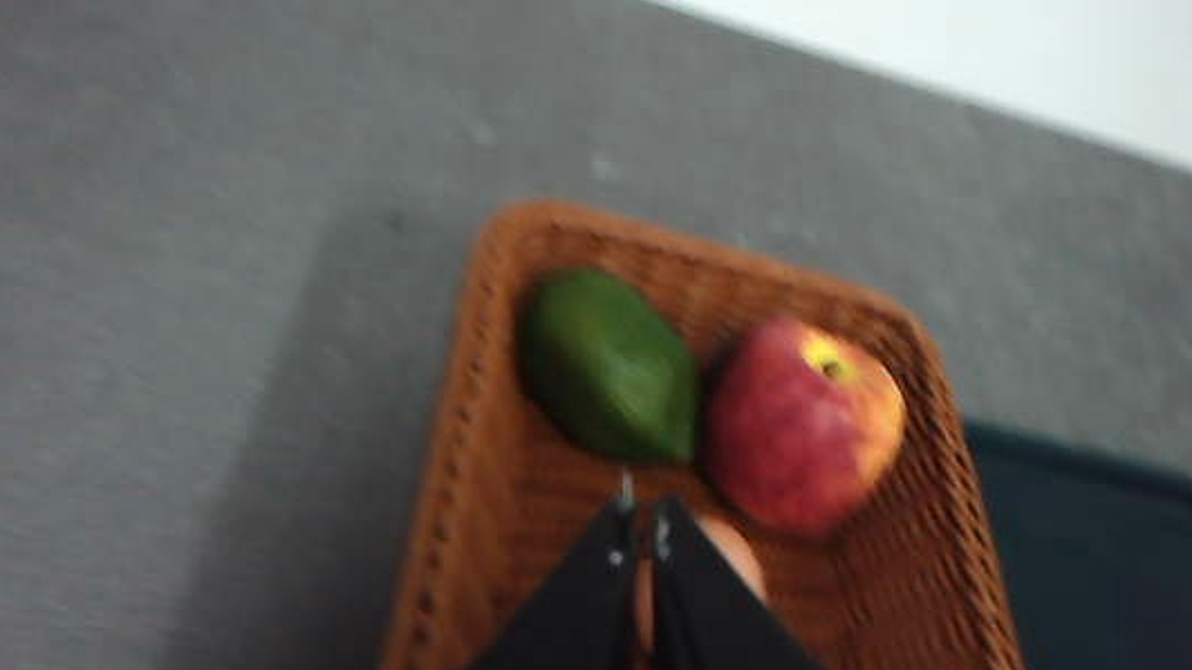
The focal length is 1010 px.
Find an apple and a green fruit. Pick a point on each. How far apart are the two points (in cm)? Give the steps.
Apple: at (805, 422), depth ≈ 35.4 cm
Green fruit: at (610, 370), depth ≈ 36.3 cm
Difference across the image ≈ 7.0 cm
Depth difference = 36.3 - 35.4 = 0.9 cm
Straight-line distance = √(difference across the image² + depth difference²) = √(7.0² + 0.9²) = 7.1 cm
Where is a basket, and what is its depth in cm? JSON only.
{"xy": [895, 601], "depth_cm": 36.7}
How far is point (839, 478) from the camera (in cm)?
35.9
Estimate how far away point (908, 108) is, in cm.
71.1
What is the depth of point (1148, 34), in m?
0.710
